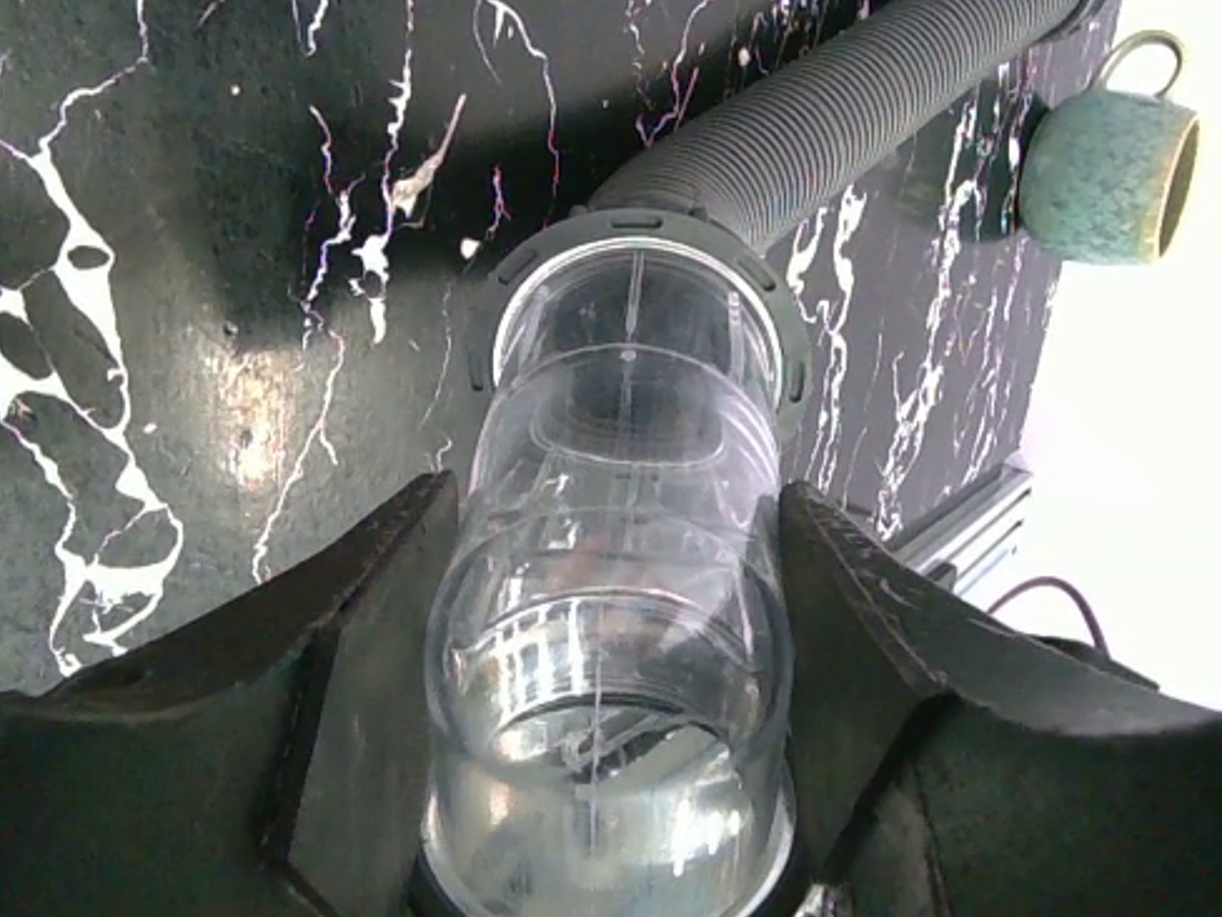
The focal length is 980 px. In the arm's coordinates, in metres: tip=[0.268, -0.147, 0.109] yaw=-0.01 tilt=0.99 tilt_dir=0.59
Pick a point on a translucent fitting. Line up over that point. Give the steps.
Translucent fitting: at (609, 637)
Spot straight below the gripper: (235, 344)
Gap right in the picture ~ -0.027 m (measured parallel to the ground, though from here the point appears right of the landing spot)
Gap up in the picture ~ 0.001 m
Picture right, in the arm's axes = (cos(yaw), sin(yaw)) = (cos(-0.01), sin(-0.01)) = (1.000, -0.010)
Picture up, in the arm's axes = (-sin(yaw), cos(yaw)) = (0.010, 1.000)
Move = gap right * picture right + gap up * picture up = -0.027 * (1.000, -0.010) + 0.001 * (0.010, 1.000) = (-0.027, 0.001) m
Target = tip + move = (0.268, -0.147) + (-0.027, 0.001) = (0.241, -0.146) m
Length of the move = sqrt((-0.027)**2 + 0.001**2) = 0.027 m
Lined up before the move (within 0.02 m)? 0.027 >= 0.02, so no
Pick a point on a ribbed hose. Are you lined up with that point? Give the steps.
Ribbed hose: at (772, 154)
Spot straight below the gripper: (235, 344)
Gap right in the picture ~ 0.147 m
Gap up in the picture ~ 0.028 m
Picture right, in the arm's axes = (cos(yaw), sin(yaw)) = (cos(-0.01), sin(-0.01)) = (1.000, -0.010)
Picture up, in the arm's axes = (-sin(yaw), cos(yaw)) = (0.010, 1.000)
Move = gap right * picture right + gap up * picture up = 0.147 * (1.000, -0.010) + 0.028 * (0.010, 1.000) = (0.147, 0.027) m
Target = tip + move = (0.268, -0.147) + (0.147, 0.027) = (0.415, -0.120) m
Length of the move = sqrt(0.147**2 + 0.027**2) = 0.149 m
Lined up (within 0.02 m)? 0.149 >= 0.02, so no
